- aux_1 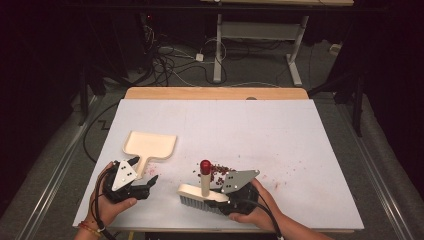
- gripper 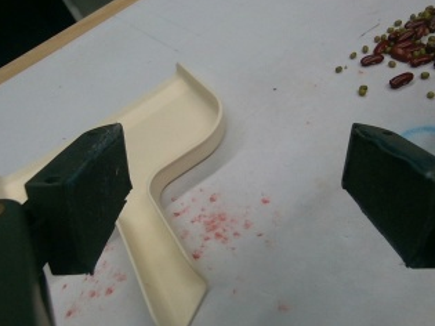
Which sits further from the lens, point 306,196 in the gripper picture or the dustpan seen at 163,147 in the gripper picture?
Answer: the dustpan seen at 163,147 in the gripper picture
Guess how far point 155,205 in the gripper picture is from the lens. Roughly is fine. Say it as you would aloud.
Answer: one hundred seventy-five millimetres
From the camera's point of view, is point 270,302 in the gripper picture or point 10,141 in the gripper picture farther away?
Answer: point 10,141 in the gripper picture
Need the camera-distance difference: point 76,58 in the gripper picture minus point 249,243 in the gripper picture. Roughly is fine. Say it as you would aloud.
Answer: one hundred seventy-nine millimetres
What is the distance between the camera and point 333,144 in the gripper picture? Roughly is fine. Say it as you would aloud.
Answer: one hundred eighty-nine millimetres
